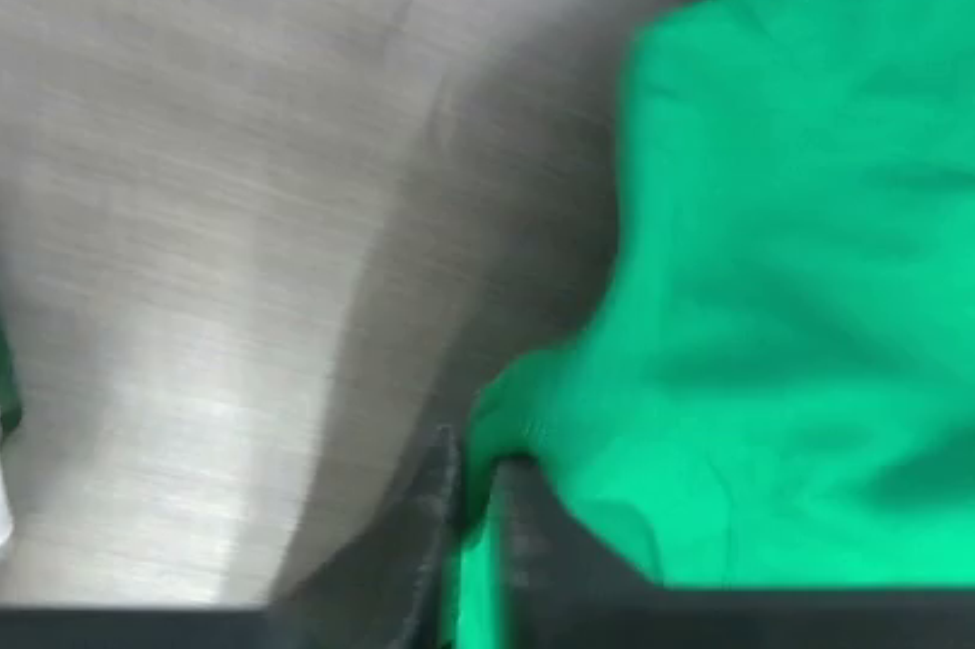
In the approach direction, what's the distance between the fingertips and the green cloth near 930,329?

0.057 meters

